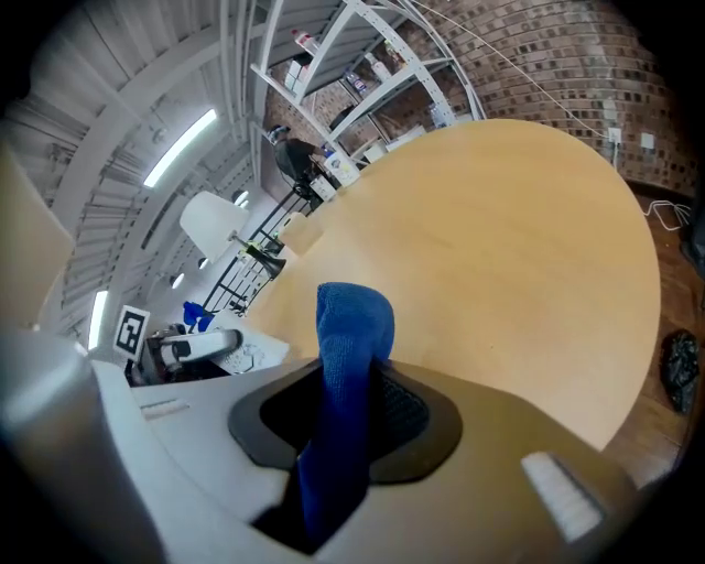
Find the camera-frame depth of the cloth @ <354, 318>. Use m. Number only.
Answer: 0.10
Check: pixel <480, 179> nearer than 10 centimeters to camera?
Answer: No
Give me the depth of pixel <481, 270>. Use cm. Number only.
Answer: 12
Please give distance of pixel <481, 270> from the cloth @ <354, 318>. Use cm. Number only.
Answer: 12
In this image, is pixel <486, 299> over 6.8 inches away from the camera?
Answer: No
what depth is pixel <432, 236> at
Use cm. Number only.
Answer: 18
